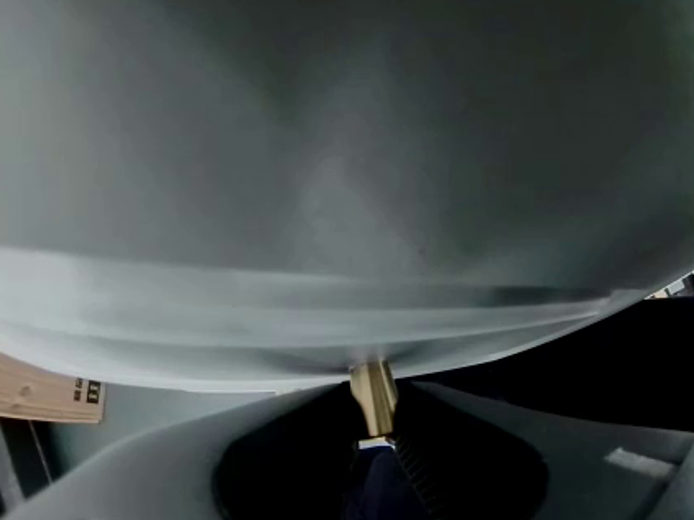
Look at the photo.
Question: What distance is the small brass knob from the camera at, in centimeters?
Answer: 9.4 centimeters

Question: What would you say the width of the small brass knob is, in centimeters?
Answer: 1.6 centimeters

